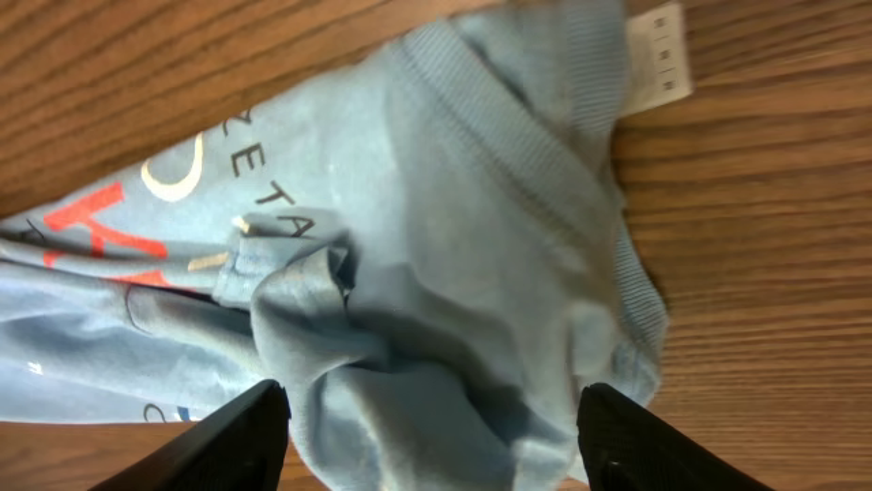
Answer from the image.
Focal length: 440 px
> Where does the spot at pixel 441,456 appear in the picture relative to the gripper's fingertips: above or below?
Below.
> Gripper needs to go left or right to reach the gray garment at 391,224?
Left.
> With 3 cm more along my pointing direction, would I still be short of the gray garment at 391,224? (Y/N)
Y.
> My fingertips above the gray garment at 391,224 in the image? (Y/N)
N.
